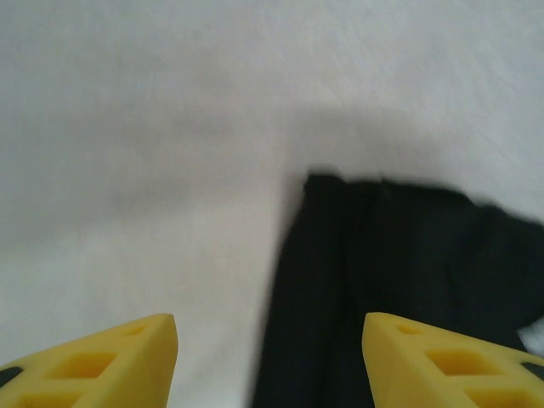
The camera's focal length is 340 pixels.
(1) left or right: which way does the black cloth located at (412, 251) go to reach the white care label located at (528, 331)?
A) left B) right
Solution: B)
(2) From the white care label located at (528, 331), is the black cloth located at (412, 251) down or up in the frame?
A) down B) up
Solution: B)
